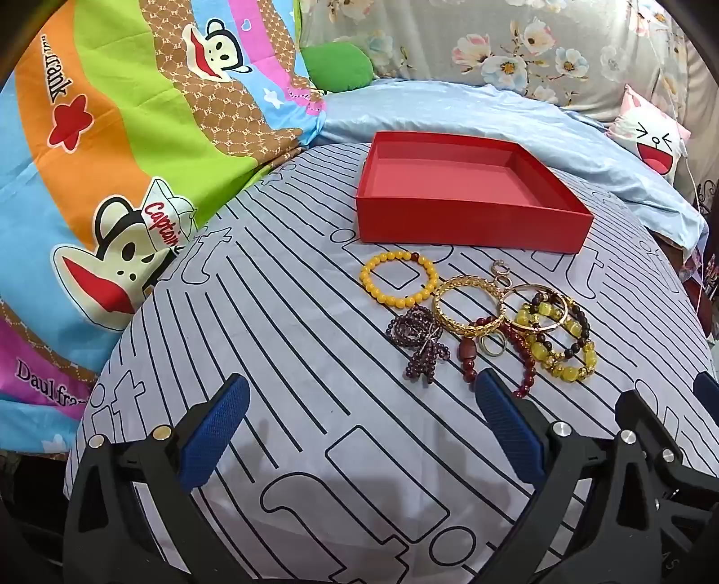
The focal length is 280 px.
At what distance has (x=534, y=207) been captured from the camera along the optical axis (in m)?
0.20

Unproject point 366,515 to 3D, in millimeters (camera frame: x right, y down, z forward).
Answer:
(4, 120, 112)

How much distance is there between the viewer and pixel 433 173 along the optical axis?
367 millimetres

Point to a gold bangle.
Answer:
[468, 306]

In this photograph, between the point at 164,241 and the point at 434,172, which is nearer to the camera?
the point at 164,241

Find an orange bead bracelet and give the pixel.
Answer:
[398, 281]

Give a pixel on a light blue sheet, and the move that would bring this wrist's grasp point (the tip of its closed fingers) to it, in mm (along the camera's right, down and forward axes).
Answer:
(494, 112), offset (385, -544, 465)

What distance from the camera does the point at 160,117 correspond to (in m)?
0.27

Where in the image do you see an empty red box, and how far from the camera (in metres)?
[468,216], 0.223 metres

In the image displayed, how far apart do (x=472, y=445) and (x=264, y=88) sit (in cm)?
66.9

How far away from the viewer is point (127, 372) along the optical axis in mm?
173

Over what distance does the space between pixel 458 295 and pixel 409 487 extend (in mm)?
147

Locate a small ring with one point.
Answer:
(492,346)

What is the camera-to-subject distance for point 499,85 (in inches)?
34.60

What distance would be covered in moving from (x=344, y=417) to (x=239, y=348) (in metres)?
0.10

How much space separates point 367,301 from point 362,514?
0.499ft

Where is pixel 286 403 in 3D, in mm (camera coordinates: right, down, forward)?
(-47, 71, 163)

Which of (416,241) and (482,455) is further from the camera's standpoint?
(416,241)

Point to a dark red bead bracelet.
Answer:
(517, 355)

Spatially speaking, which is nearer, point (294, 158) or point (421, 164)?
point (421, 164)

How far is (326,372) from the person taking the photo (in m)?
0.18

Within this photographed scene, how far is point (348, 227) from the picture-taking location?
28.6cm

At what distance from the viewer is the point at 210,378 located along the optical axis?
17.6 cm
